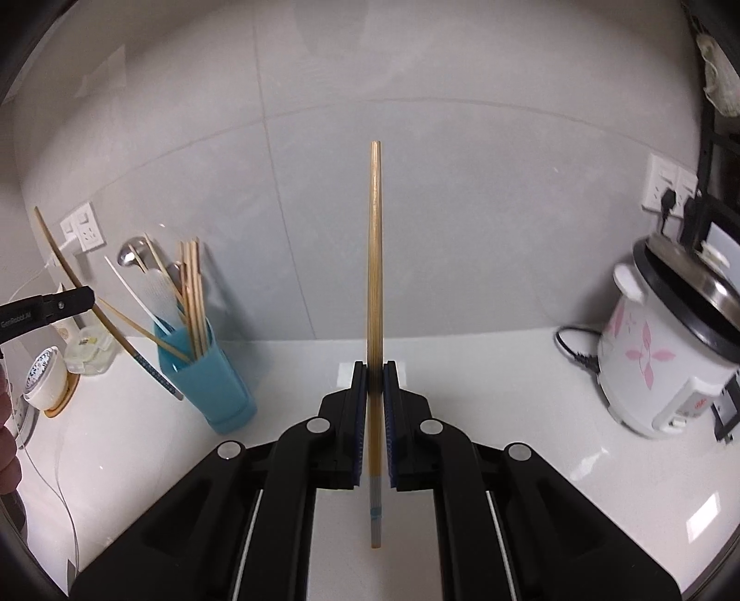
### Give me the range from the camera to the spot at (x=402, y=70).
22.0 cm.

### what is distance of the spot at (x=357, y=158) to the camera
28.4 cm.

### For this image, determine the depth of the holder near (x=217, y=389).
29.3 cm.

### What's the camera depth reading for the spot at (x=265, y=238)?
34.7 cm.

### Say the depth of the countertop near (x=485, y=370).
38.6 cm.

